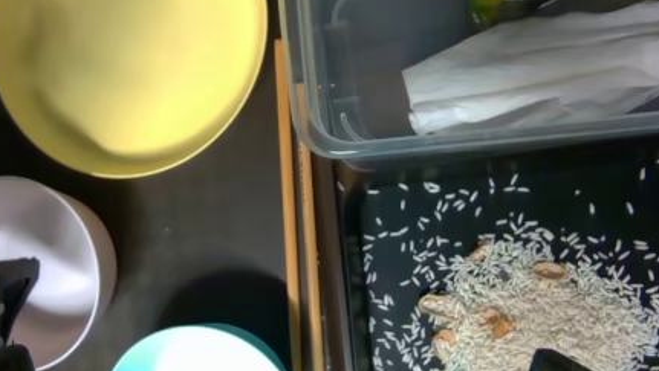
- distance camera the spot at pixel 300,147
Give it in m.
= 0.307
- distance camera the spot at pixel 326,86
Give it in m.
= 0.299
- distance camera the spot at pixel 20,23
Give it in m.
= 0.320
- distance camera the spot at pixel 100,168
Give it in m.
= 0.309
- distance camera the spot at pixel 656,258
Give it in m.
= 0.300
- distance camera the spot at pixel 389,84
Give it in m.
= 0.306
